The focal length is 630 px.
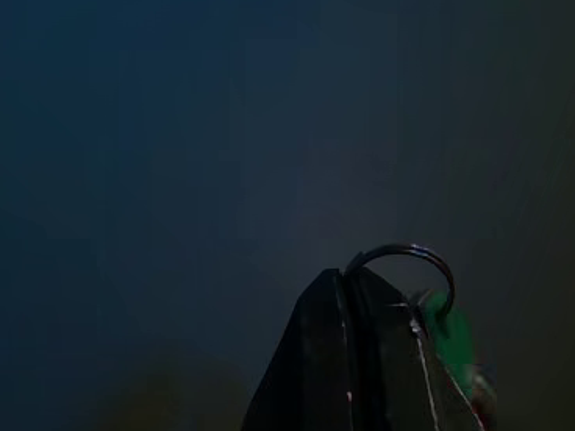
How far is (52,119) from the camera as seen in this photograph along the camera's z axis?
0.148 m

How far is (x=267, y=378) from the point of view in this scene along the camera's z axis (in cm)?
8.6

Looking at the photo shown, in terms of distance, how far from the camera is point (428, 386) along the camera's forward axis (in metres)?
0.077

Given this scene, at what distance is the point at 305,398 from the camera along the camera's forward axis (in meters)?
0.076

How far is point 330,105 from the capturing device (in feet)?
0.668

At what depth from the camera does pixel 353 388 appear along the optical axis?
0.258 feet

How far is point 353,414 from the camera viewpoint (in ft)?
0.245

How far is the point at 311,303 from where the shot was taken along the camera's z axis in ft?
0.307
